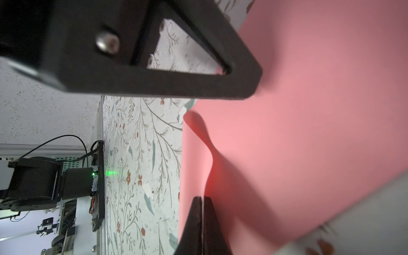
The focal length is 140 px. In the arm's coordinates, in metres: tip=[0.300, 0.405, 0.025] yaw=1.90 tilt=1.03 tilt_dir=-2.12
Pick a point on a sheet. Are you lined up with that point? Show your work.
Sheet: pixel (298, 132)
Where the gripper would land if it went straight down: (207, 203)
Offset right in the picture ≈ 0.060 m
Offset up in the picture ≈ 0.037 m
Picture right, in the arm's axes = (cos(yaw), sin(yaw)) = (cos(1.90), sin(1.90)) = (-0.323, 0.946)
Picture up, in the arm's axes = (-sin(yaw), cos(yaw)) = (-0.946, -0.323)
Move = offset right × picture right + offset up × picture up = 0.060 × (-0.323, 0.946) + 0.037 × (-0.946, -0.323) = (-0.054, 0.045) m
Target = tip + move = (0.300, 0.405) + (-0.054, 0.045) = (0.246, 0.450) m
Distance to move = √((-0.054)² + 0.045²) = 0.070 m
Lined up (within 0.02 m)? 0.070 ≥ 0.02, so no
